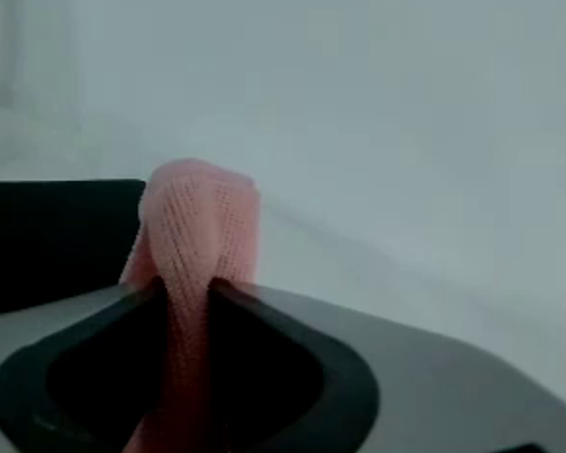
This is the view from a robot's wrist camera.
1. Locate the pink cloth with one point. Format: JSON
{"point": [189, 298]}
